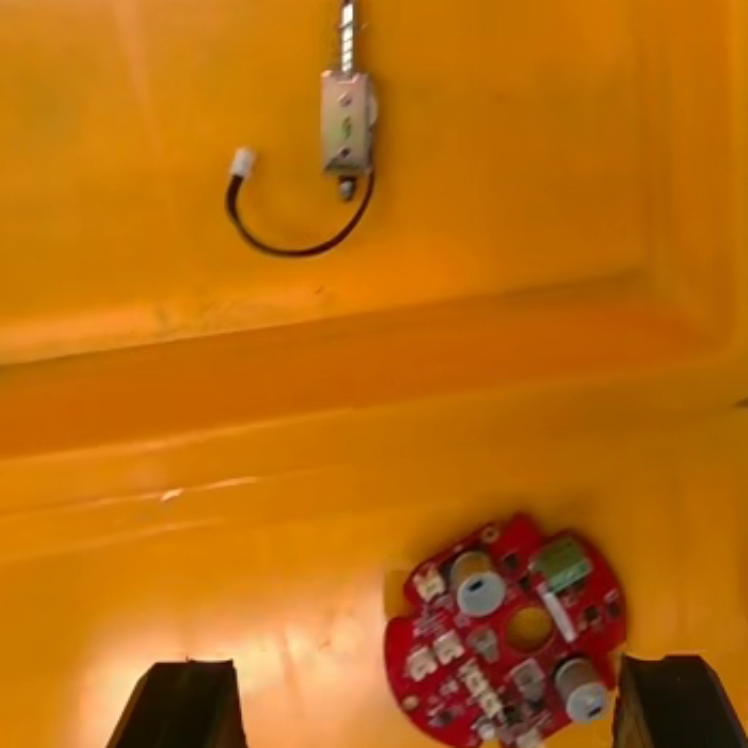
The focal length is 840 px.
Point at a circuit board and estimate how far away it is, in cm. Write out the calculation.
Location: (513, 635)
Edges: (400, 706), (615, 578)
Span in the image = sqrt((615 - 400)**2 + (706 - 578)**2) = 250 px
Actual span ~ 9.1 cm
Distance = focal length * actual span / span in the image = 840 * 9.1 / 250 = 30.6 cm
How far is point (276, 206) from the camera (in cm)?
26.6
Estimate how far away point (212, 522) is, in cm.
22.4
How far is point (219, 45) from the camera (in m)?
0.252
